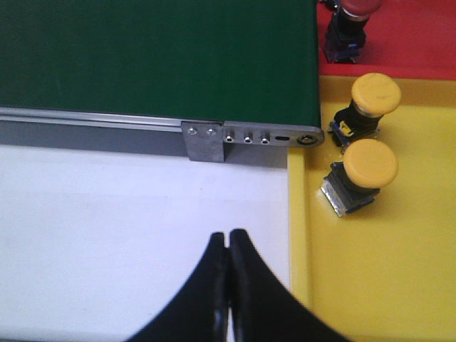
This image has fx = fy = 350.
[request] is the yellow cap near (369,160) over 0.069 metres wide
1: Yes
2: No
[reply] 2
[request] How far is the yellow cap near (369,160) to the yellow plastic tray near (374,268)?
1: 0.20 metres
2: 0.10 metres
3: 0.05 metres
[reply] 2
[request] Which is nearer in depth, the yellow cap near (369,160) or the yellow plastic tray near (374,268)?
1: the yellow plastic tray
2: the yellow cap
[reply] 2
